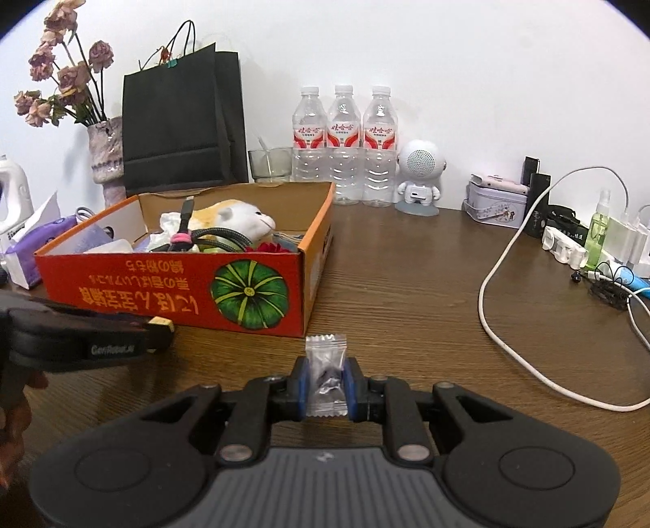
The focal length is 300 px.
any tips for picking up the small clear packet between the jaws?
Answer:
Pinch it gently by the middle
Tell me the distance between the brown wood-grain table at x=406, y=284 and the black paper bag at x=183, y=122. (in mm) Digits only.
Answer:
483
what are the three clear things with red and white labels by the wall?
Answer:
Plastic water bottles
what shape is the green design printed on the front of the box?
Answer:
Round, like a wheel
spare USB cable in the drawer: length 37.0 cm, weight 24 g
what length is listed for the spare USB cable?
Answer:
The spare USB cable is listed as 37.0 cm long.
